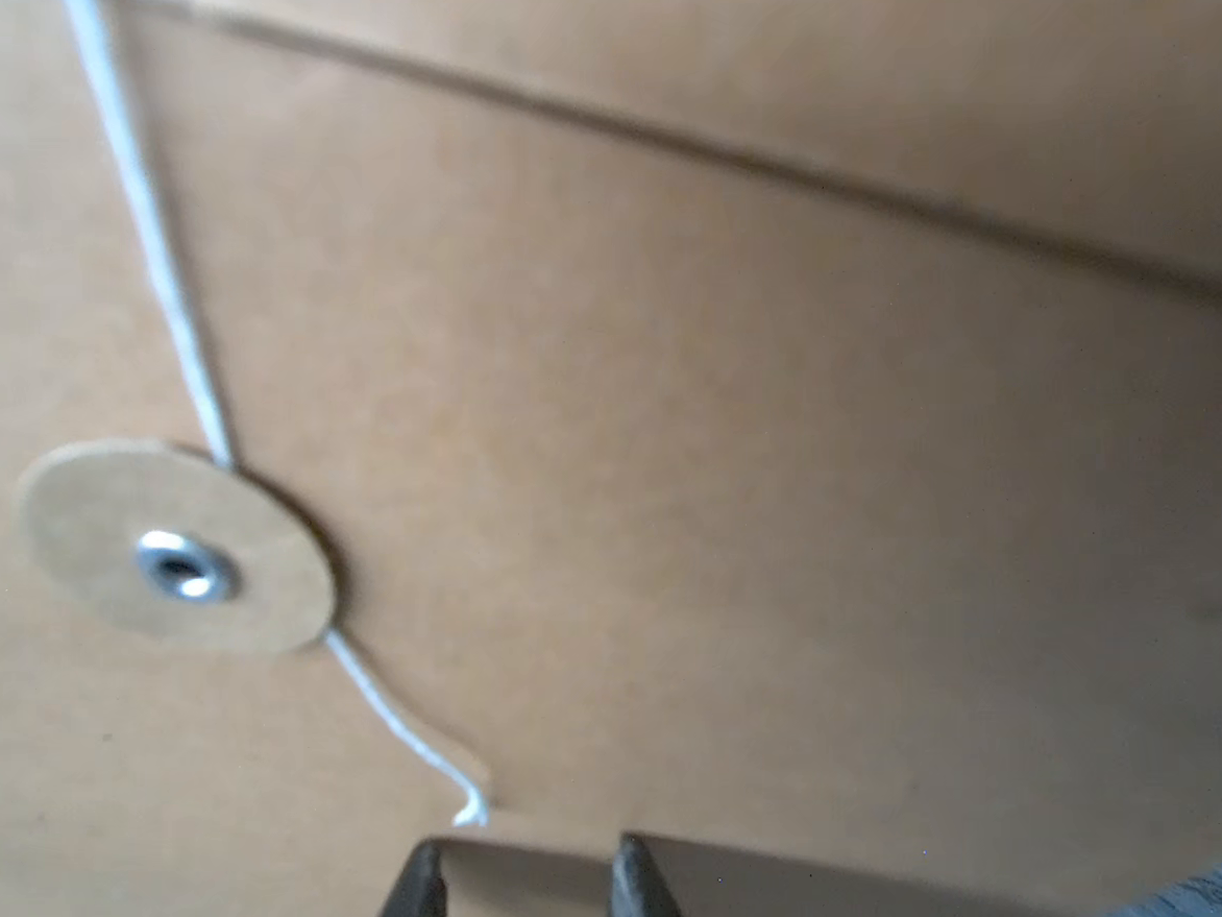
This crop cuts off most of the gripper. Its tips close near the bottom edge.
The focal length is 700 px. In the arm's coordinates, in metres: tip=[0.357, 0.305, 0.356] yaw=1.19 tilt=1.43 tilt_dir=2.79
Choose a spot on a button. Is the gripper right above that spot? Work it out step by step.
Button: pixel (179, 564)
Where the gripper would land: (535, 881)
Offset right in the image: about -0.023 m
Offset up in the image: about 0.001 m
Image right, in the arm's axes = (cos(yaw), sin(yaw)) = (cos(1.19), sin(1.19)) = (0.372, 0.928)
Image up, in the arm's axes = (-sin(yaw), cos(yaw)) = (-0.928, 0.372)
Move = offset right * image right + offset up * image up = -0.023 * (0.372, 0.928) + 0.001 * (-0.928, 0.372) = (-0.009, -0.021) m
Target = tip + move = (0.357, 0.305) + (-0.009, -0.021) = (0.348, 0.284) m
Distance to move = sqrt((-0.009)^2 + (-0.021)^2) = 0.023 m
Lined up (within 0.02 m)? 0.023 >= 0.02, so no
